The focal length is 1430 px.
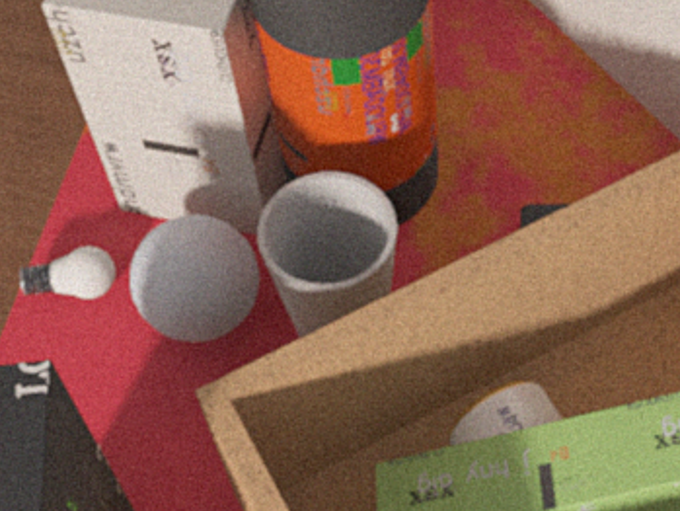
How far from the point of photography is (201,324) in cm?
73.6

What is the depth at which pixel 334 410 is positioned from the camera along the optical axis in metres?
0.682

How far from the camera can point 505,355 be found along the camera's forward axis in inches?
28.72

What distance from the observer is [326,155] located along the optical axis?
742 millimetres

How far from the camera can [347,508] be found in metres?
0.717
